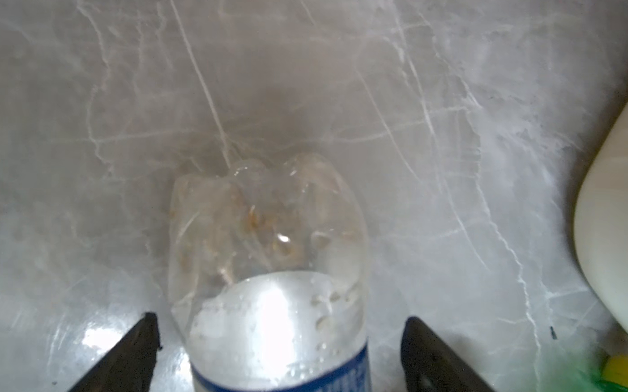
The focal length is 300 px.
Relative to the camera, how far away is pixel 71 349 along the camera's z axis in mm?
111

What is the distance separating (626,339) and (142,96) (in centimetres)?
28.0

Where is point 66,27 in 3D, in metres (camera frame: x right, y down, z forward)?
(-0.091, -0.058, 0.097)

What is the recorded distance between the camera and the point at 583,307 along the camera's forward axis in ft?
0.620

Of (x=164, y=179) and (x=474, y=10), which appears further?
(x=474, y=10)

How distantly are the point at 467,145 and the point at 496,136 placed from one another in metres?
0.017

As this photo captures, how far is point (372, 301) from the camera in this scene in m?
0.149

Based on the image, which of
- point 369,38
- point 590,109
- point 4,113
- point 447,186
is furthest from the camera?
point 590,109

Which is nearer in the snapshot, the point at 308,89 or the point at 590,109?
the point at 308,89

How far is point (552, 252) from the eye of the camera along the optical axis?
179 millimetres

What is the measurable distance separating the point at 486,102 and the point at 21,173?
0.203 meters

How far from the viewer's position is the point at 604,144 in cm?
17.2

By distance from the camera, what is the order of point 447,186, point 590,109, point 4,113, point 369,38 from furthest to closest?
point 590,109 > point 447,186 > point 369,38 > point 4,113

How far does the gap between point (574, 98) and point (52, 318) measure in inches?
10.27

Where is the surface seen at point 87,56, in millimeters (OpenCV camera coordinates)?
(-85, -49, 100)

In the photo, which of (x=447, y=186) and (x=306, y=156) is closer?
(x=306, y=156)

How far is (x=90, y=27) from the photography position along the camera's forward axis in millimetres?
99

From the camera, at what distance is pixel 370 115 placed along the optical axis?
0.138 m

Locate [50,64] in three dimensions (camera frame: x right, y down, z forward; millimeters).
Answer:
(-97, -45, 97)

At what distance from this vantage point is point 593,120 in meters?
0.179

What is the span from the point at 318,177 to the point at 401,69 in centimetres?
6.1

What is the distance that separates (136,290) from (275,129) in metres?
0.082

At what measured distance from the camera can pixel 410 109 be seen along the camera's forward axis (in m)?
0.144
